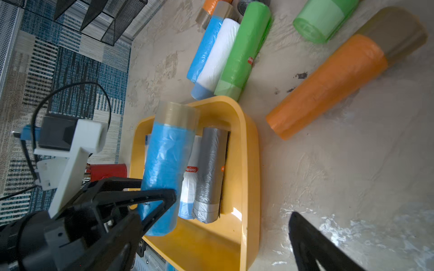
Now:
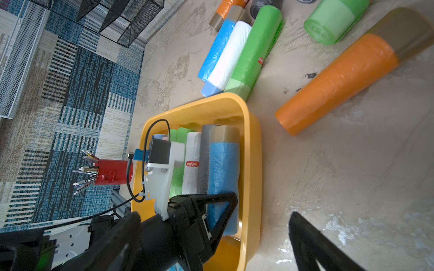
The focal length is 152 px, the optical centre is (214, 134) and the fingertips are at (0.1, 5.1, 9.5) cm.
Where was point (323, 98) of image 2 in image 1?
[314, 101]
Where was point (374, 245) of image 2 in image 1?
[366, 247]
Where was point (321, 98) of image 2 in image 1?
[312, 101]
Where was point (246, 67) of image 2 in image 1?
[236, 68]
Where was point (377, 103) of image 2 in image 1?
[367, 105]
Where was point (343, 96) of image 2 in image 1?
[333, 98]
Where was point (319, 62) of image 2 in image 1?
[310, 62]
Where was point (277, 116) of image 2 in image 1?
[268, 121]
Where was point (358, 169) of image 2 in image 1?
[349, 172]
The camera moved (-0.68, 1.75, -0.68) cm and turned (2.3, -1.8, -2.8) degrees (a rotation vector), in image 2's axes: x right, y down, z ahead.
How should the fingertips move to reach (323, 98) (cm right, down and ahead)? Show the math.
In image 1: (314, 101)
Lens distortion: small
Corrected for the turn = (314, 101) rotated by (-2.3, 1.8, 2.8) degrees = (322, 112)
Shift in y = 112 - 98 = 14 px
Pixels from centre = 112 - 134 = -22 px
Depth = (focal length * move down - pixels from centre * move ahead) / shift = (152 * 1.75 - (-22) * (-0.68)) / 14 = (266 - 14.96) / 14 = 251.04 / 14 = 17.9 cm
Right of the camera ~ 13.0 cm
Down from the camera ~ -3.9 cm
From the fingertips = (right, down, depth) - fingertips = (13.0, -3.9, 17.9) - (0.1, 5.1, 9.5) = (12.9, -9.0, 8.4) cm
Between the fingers? no
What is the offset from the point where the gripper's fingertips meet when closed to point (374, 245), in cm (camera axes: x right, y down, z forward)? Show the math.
In image 1: (366, 247)
Lens distortion: small
Corrected for the turn = (366, 247) rotated by (-2.3, 1.8, 2.8) degrees = (375, 269)
Shift in y = 269 - 245 = 24 px
Pixels from centre = 269 - 134 = 135 px
Depth = (focal length * move down - pixels from centre * move ahead) / shift = (152 * 1.75 - 135 * (-0.68)) / 24 = (266 - (-91.8)) / 24 = 357.8 / 24 = 14.9 cm
Right of the camera ~ 15.8 cm
Down from the camera ~ 10.2 cm
From the fingertips = (right, down, depth) - fingertips = (15.8, 10.2, 14.9) - (0.1, 5.1, 9.5) = (15.7, 5.1, 5.4) cm
Between the fingers? no
